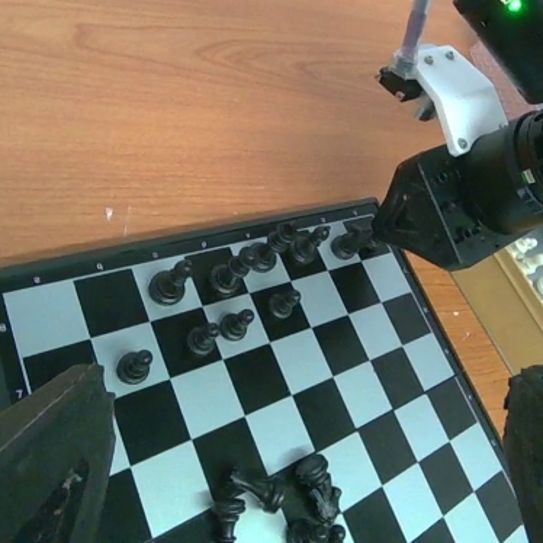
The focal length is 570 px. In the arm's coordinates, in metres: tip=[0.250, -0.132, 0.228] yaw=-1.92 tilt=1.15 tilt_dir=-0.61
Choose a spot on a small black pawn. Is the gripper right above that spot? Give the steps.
Small black pawn: pixel (235, 324)
Where the gripper would land: (60, 534)
Offset right in the image ≈ 0.062 m
Offset up in the image ≈ 0.102 m
Image right, in the arm's axes = (cos(yaw), sin(yaw)) = (cos(-1.92), sin(-1.92)) = (-0.342, -0.940)
Image up, in the arm's axes = (-sin(yaw), cos(yaw)) = (0.940, -0.342)
Move = offset right × image right + offset up × image up = 0.062 × (-0.342, -0.940) + 0.102 × (0.940, -0.342) = (0.075, -0.093) m
Goal = tip + move = (0.250, -0.132) + (0.075, -0.093) = (0.325, -0.225) m
Length of the move = √(0.075² + (-0.093)²) = 0.119 m
Lined up (within 0.02 m)? 0.119 ≥ 0.02, so no
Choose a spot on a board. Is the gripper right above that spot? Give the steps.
Board: pixel (357, 382)
Where the gripper would land: (60, 534)
Offset right in the image ≈ 0.149 m
Offset up in the image ≈ 0.088 m
Image right, in the arm's axes = (cos(yaw), sin(yaw)) = (cos(-1.92), sin(-1.92)) = (-0.342, -0.940)
Image up, in the arm's axes = (-sin(yaw), cos(yaw)) = (0.940, -0.342)
Move = offset right × image right + offset up × image up = 0.149 × (-0.342, -0.940) + 0.088 × (0.940, -0.342) = (0.032, -0.170) m
Goal = tip + move = (0.250, -0.132) + (0.032, -0.170) = (0.282, -0.302) m
Length of the move = √(0.032² + (-0.170)²) = 0.173 m
Lined up (within 0.02 m)? 0.173 ≥ 0.02, so no
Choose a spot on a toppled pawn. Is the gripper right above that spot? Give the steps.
Toppled pawn: pixel (283, 302)
Where the gripper would land: (60, 534)
Offset right in the image ≈ 0.091 m
Offset up in the image ≈ 0.122 m
Image right, in the arm's axes = (cos(yaw), sin(yaw)) = (cos(-1.92), sin(-1.92)) = (-0.342, -0.940)
Image up, in the arm's axes = (-sin(yaw), cos(yaw)) = (0.940, -0.342)
Move = offset right × image right + offset up × image up = 0.091 × (-0.342, -0.940) + 0.122 × (0.940, -0.342) = (0.084, -0.127) m
Goal = tip + move = (0.250, -0.132) + (0.084, -0.127) = (0.334, -0.259) m
Length of the move = √(0.084² + (-0.127)²) = 0.152 m
Lined up (within 0.02 m)? 0.152 ≥ 0.02, so no
